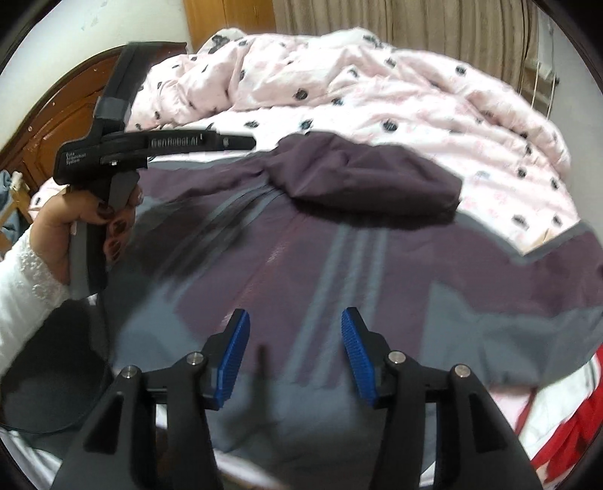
what is distance of the spot at x=444, y=390 to the camera
(in centimeters) Leave out the unit.
6.0
From the camera's point of view, is the spot at x=179, y=106 more than 100cm away?
no
Is the spot at x=256, y=323 nearer to the camera than the spot at x=280, y=184, or the other way round?
spot at x=256, y=323
Does the spot at x=410, y=189 lie farther from the camera than the spot at x=177, y=203?
no
How much is the distance from the spot at x=280, y=184 to the spot at x=256, y=323? (in centimeters) Leave out the unit.
15.3
